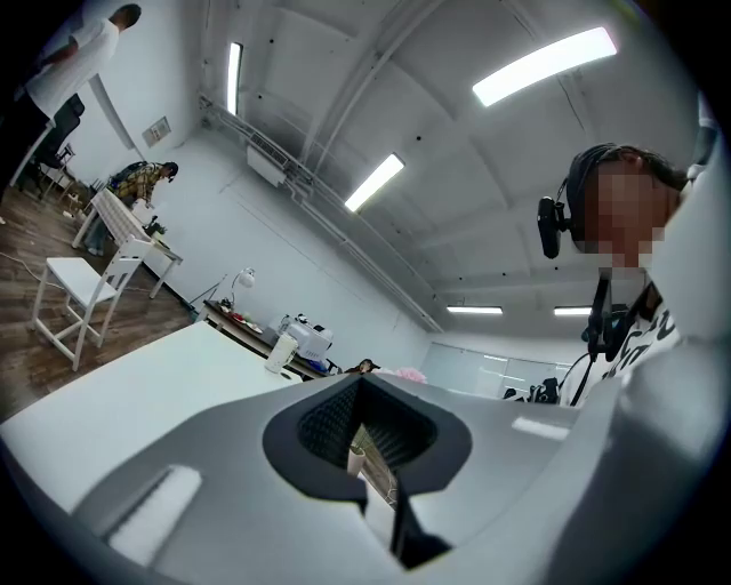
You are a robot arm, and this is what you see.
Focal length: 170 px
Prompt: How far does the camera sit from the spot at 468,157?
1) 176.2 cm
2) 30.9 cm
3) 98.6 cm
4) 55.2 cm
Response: 1

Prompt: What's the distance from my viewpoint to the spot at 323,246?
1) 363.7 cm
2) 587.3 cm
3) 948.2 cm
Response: 1

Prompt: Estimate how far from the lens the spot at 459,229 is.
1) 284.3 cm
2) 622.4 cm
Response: 1

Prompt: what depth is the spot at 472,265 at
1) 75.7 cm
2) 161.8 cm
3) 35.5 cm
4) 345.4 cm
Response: 4

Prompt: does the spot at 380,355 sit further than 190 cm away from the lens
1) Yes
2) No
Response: 1

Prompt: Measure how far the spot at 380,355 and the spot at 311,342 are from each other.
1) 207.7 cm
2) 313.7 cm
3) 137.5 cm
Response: 2

